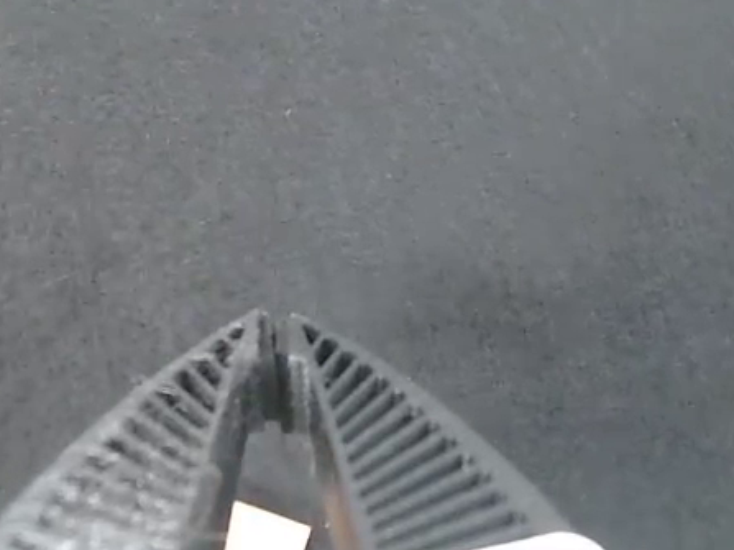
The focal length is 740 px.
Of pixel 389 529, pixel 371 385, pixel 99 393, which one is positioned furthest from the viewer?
pixel 99 393

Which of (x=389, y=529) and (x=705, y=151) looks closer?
(x=389, y=529)

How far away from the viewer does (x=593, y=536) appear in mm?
170

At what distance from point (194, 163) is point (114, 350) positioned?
52 millimetres

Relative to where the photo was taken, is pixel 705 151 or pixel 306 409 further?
pixel 705 151

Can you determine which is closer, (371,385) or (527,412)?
(371,385)

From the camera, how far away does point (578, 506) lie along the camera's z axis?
0.172 meters

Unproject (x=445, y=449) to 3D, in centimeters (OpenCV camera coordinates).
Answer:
(1.0, 2.3, 10.0)

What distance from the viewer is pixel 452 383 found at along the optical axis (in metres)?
0.179

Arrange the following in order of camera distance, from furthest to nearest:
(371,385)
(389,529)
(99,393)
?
(99,393) → (371,385) → (389,529)

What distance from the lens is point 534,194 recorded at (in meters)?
0.194

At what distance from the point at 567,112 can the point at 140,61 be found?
0.385ft

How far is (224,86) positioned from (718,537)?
162 millimetres

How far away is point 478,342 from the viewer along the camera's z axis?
182 millimetres

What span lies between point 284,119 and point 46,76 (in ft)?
0.219

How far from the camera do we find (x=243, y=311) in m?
0.182

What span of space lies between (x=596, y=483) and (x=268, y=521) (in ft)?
0.243

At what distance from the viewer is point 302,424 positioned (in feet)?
0.399

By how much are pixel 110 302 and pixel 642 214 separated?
13.5 cm

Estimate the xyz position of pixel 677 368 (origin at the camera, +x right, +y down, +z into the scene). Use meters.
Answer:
(0.073, 0.022, 0.182)

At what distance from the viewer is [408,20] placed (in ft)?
0.683

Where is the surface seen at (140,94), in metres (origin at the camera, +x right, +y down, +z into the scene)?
(-0.062, -0.049, 0.198)

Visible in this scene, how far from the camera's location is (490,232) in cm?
19.0
